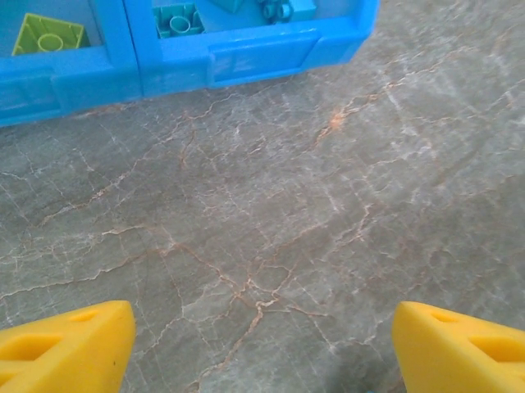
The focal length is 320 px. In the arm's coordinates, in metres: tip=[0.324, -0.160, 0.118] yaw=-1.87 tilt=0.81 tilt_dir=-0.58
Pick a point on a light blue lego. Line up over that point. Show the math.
Light blue lego: at (179, 20)
Spot straight below the gripper: (213, 310)
Error right in the picture ≈ -0.034 m
Error up in the picture ≈ 0.185 m
Picture right, in the arm's axes = (cos(yaw), sin(yaw)) = (cos(-1.87), sin(-1.87)) = (-0.295, -0.956)
Picture up, in the arm's axes = (-sin(yaw), cos(yaw)) = (0.956, -0.295)
Move = error right * picture right + error up * picture up = -0.034 * (-0.295, -0.956) + 0.185 * (0.956, -0.295) = (0.187, -0.022) m
Target = tip + move = (0.324, -0.160) + (0.187, -0.022) = (0.511, -0.182) m
Distance to move = sqrt(0.187^2 + (-0.022)^2) = 0.188 m
Lined up before moving (within 0.02 m)? 0.188 >= 0.02, so no
